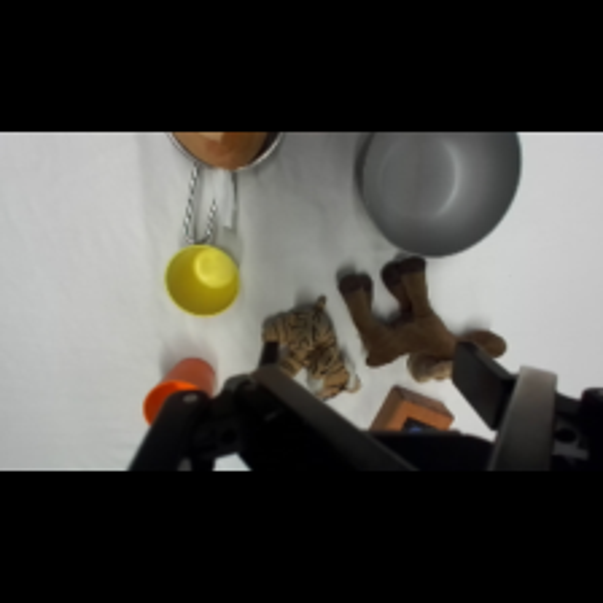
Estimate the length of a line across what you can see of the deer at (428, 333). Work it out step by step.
Actual size: about 17.3 cm
Edge pixels: (401, 259), (445, 378)
Apparent size = sqrt((445 - 401)^2 + (378 - 259)^2) = 127 px
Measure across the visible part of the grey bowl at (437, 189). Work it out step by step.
Actual size: about 17.1 cm
Edge pixels: (359, 193), (512, 193)
Apparent size = 512 - 359 = 153 px
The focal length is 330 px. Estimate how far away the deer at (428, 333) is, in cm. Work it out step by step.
Depth = focal length * actual size / apparent size = 330 * 17.3 / 127 = 45.0 cm
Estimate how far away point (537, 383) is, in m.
0.100
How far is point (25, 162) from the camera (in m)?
0.380
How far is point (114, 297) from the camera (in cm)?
43.3
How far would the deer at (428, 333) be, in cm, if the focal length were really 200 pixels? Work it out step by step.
Depth = focal length * actual size / apparent size = 200 * 17.3 / 127 = 27.2 cm
